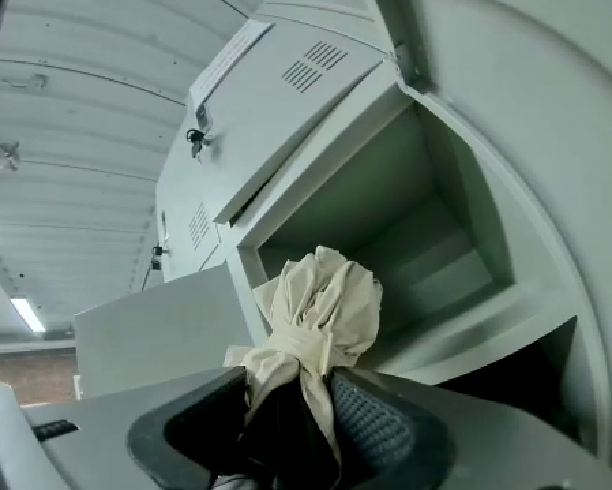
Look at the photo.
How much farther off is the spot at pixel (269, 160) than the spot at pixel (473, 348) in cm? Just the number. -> 7.3
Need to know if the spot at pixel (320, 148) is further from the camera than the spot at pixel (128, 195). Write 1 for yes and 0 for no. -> 0
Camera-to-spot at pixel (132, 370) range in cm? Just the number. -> 17.2
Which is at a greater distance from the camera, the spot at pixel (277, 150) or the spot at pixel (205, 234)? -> spot at pixel (205, 234)
